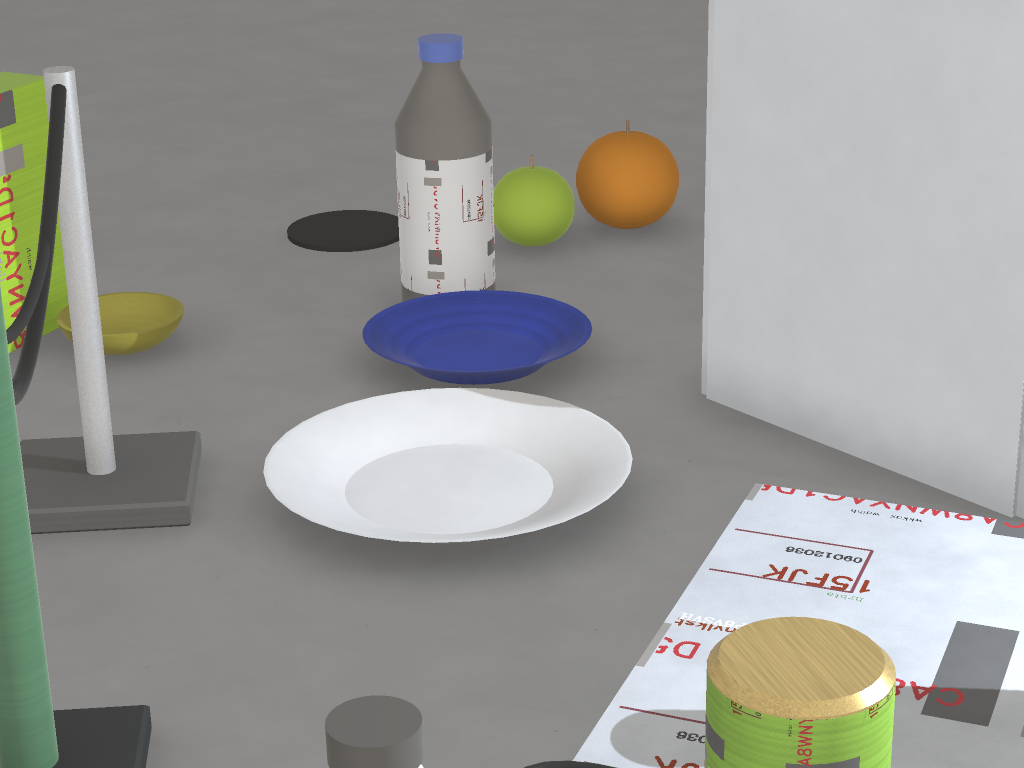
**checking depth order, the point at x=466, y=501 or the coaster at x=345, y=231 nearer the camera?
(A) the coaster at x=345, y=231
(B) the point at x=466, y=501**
B

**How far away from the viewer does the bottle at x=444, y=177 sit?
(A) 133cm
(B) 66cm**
A

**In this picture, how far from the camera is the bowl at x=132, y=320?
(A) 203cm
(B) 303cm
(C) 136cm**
C

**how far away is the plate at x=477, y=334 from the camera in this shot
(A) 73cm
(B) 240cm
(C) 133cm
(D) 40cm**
C

